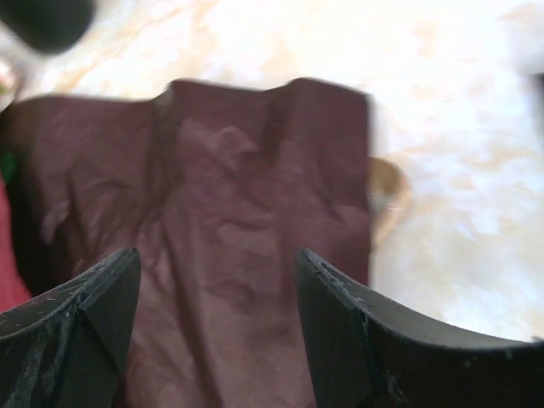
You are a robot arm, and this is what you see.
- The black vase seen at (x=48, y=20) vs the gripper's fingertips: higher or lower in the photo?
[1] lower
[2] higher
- [2] higher
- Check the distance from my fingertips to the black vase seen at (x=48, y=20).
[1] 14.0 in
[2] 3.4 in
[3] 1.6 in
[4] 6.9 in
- [1] 14.0 in
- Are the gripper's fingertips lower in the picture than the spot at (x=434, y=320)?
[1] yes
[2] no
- [2] no
